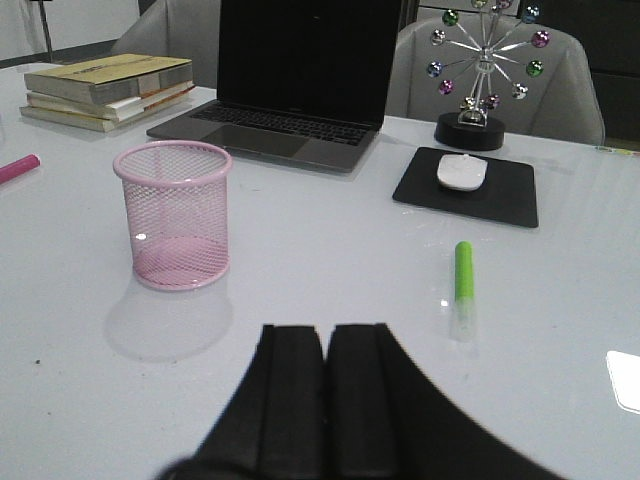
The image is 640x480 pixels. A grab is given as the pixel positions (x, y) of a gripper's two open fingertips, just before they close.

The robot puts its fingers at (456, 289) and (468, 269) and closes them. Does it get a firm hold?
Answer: No

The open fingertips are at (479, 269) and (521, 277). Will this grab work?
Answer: No

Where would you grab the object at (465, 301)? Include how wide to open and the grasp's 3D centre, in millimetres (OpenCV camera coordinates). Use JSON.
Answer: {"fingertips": [[442, 275], [484, 283]], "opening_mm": 36, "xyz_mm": [129, 45, 438]}

